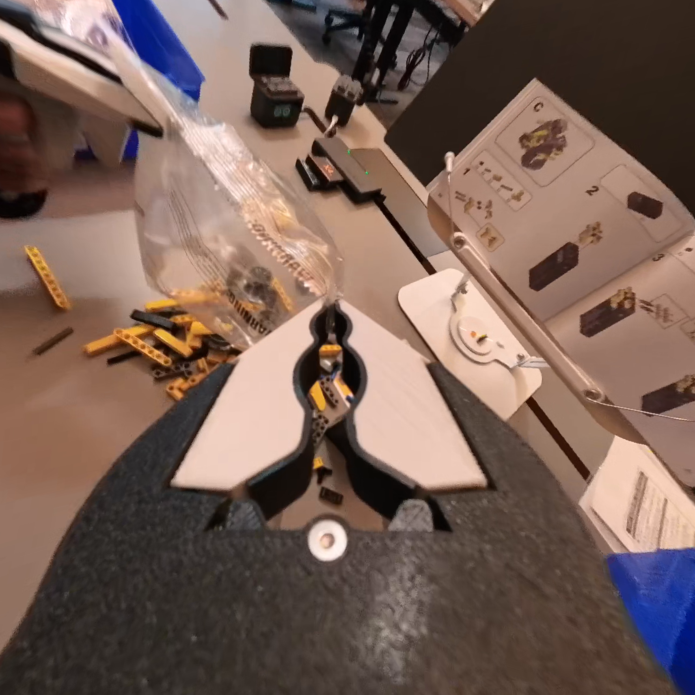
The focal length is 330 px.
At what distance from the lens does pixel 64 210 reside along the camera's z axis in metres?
0.324

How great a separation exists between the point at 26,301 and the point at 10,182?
0.112 metres

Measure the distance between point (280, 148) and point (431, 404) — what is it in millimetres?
559

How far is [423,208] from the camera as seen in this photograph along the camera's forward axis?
0.601 meters

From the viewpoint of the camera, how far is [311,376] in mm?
105

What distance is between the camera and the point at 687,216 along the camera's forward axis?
257 mm

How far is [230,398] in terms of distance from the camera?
8.4cm

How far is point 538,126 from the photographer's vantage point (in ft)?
0.961

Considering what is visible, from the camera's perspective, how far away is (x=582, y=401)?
0.326 metres

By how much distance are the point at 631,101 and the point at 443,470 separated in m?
0.357

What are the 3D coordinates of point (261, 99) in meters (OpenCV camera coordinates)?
(-0.133, -0.384, 0.484)

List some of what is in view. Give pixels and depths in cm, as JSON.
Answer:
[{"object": "black axle", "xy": [52, 341], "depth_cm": 26.8}, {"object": "bag", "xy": [221, 218], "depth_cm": 14.9}]

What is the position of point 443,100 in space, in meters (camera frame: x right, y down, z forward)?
(0.099, -0.256, 0.332)

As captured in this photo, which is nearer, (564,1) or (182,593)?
(182,593)

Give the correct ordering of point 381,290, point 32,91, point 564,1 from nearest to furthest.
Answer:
point 32,91 < point 564,1 < point 381,290

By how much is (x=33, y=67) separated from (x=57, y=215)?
223mm

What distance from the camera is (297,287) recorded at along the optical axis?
13.7 centimetres

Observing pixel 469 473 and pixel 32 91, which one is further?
pixel 32 91
